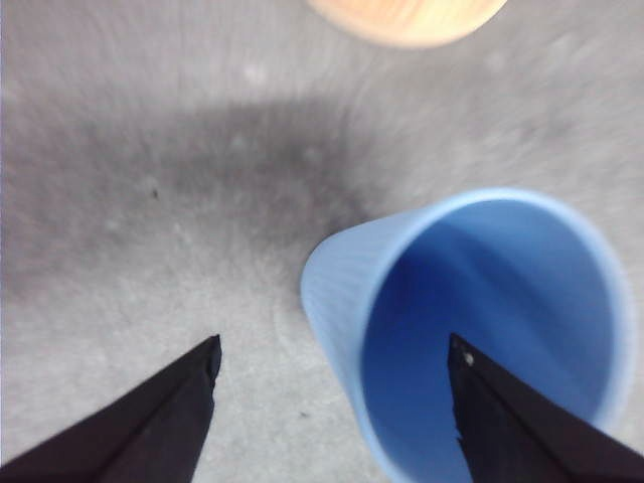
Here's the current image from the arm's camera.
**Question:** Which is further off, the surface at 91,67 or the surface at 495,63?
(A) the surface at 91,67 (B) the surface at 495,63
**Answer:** (B)

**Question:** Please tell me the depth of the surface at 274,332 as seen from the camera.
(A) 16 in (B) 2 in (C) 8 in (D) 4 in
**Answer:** (C)

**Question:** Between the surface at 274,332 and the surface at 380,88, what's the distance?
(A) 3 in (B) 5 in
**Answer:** (B)

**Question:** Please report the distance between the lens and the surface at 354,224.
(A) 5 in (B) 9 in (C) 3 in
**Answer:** (B)

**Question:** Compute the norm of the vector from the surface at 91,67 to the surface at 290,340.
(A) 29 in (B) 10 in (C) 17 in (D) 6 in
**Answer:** (D)

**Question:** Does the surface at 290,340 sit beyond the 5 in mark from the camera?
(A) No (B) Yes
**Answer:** (B)

